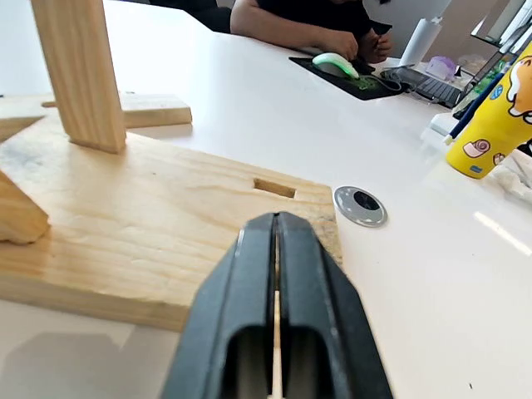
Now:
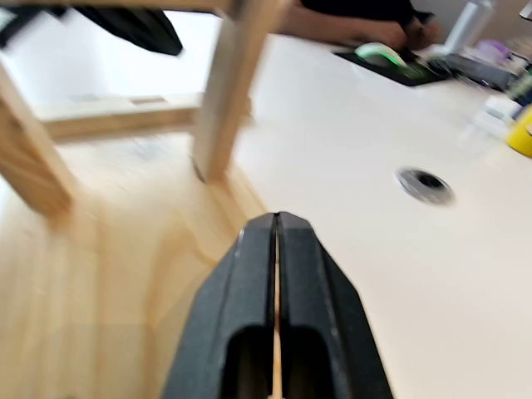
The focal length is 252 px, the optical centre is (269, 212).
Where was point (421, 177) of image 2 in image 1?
[357, 196]
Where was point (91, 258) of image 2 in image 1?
out of view
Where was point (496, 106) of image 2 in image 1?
[441, 123]
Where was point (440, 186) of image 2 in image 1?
[375, 207]
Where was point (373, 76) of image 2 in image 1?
[326, 86]
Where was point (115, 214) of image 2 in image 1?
out of view
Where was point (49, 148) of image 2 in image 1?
out of view
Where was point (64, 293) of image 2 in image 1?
out of view
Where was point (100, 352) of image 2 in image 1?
out of view
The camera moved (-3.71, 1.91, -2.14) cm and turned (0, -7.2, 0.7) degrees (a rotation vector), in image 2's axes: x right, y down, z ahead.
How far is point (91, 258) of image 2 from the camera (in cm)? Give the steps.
In image 1: out of view, so can't triangulate
Estimated depth ≈ 13.8 cm
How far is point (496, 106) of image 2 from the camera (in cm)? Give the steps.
In image 1: (441, 123)
Lens distortion: small
With the camera's turn undone = (441, 123) rotated by (0, 7.2, -0.7) degrees = (491, 111)
Disparity in x = 491 - 496 = -5 px, too small to triangulate
Estimated depth ≈ 47.6 cm
